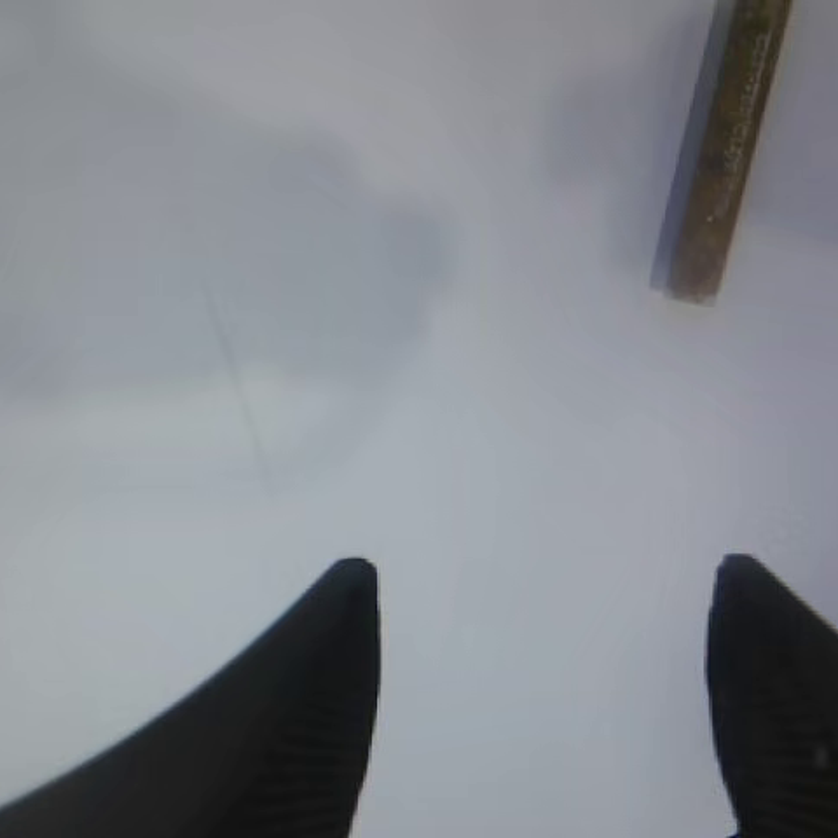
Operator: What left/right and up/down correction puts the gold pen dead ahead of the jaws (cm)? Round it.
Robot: 5 right and 5 up
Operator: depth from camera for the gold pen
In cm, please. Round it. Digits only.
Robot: 22
